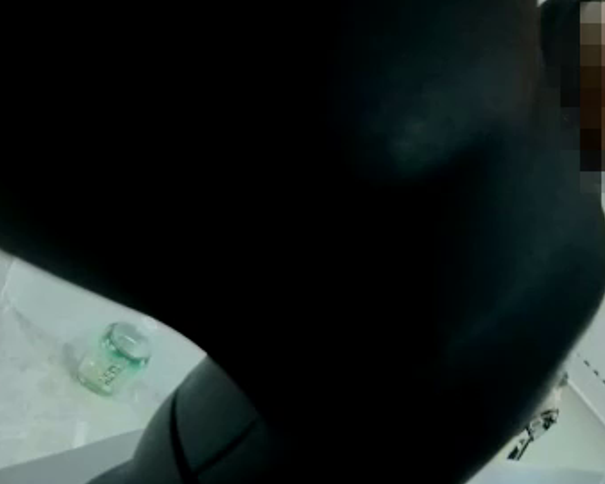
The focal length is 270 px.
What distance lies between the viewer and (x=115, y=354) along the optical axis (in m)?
0.35

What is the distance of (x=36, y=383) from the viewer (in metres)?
0.28

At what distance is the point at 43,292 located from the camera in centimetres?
35.0

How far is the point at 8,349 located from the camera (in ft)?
0.89

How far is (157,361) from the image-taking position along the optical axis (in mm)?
479

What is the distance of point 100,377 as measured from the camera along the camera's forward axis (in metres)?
0.36

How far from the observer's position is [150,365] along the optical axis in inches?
18.76

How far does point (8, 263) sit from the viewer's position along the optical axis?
14.44 inches

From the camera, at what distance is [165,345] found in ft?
1.55

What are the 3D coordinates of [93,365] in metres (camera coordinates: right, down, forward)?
(-0.362, 0.208, 0.352)

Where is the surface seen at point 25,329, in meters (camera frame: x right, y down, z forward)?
(-0.510, 0.145, 0.327)
